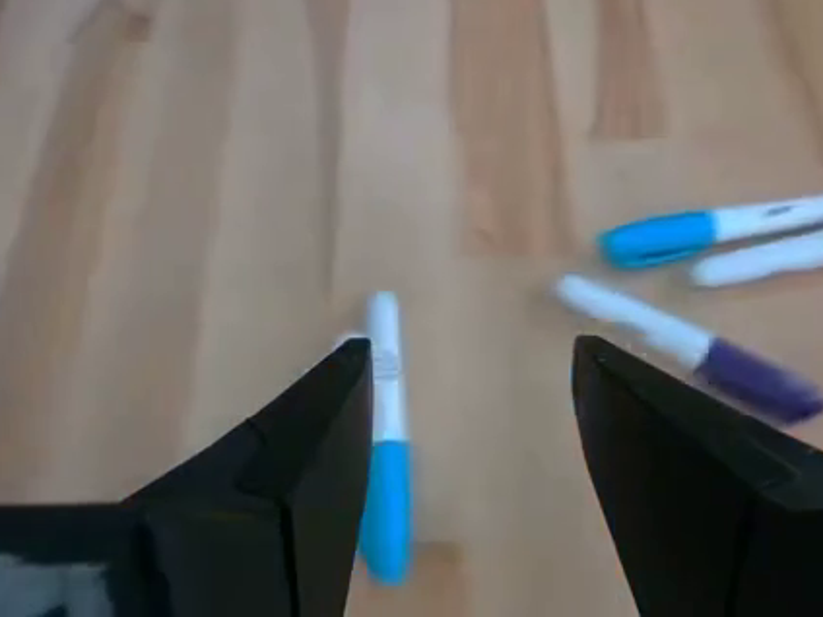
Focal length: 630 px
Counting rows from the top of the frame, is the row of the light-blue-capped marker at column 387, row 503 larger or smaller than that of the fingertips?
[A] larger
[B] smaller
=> [A] larger
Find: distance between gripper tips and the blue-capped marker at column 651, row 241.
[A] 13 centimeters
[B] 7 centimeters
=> [A] 13 centimeters
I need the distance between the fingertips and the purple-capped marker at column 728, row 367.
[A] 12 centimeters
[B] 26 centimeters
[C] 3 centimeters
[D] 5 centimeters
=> [A] 12 centimeters
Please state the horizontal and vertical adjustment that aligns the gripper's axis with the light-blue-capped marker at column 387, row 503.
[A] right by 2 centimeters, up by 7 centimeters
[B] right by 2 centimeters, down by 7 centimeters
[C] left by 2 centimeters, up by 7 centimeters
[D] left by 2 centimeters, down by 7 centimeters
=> [D] left by 2 centimeters, down by 7 centimeters
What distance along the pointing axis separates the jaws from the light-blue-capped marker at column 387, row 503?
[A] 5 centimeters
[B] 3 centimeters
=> [A] 5 centimeters
